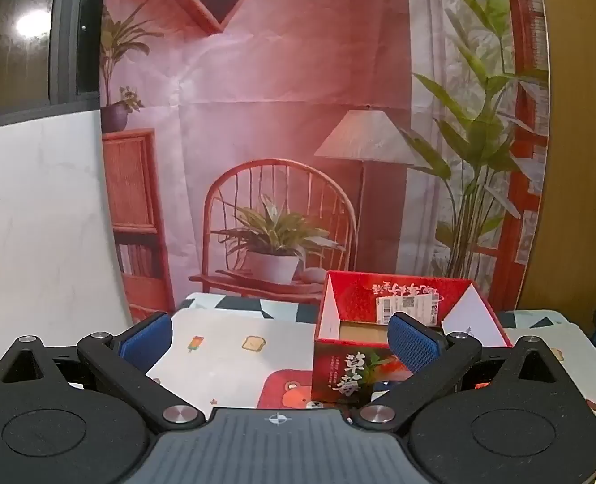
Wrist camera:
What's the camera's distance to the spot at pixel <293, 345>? Approx. 636 mm
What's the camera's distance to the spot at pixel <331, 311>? Approx. 609 mm
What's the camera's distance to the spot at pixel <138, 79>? Approx. 767 mm
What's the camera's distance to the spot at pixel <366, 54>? Approx. 679 mm
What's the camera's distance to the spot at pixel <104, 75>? Approx. 773 mm
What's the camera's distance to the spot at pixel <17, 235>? Approx. 830 mm
